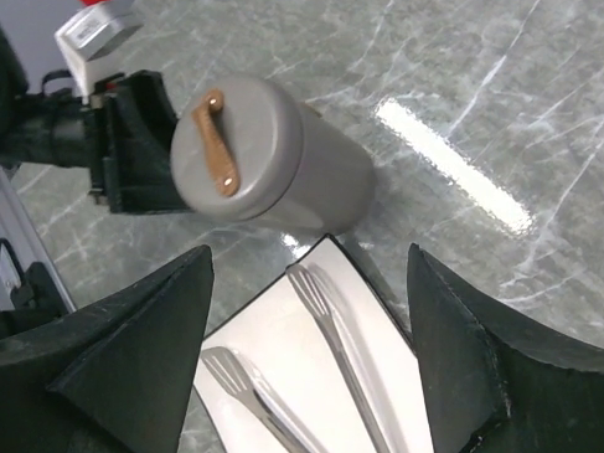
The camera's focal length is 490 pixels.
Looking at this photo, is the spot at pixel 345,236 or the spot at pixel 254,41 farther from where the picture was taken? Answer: The farther one is the spot at pixel 254,41.
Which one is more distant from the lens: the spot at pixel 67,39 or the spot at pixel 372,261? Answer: The spot at pixel 372,261 is further away.
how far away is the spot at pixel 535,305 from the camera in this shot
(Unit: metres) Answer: The camera is 0.380 m from the spot at pixel 535,305.
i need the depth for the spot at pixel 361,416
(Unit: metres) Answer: The camera is 0.421 m from the spot at pixel 361,416.
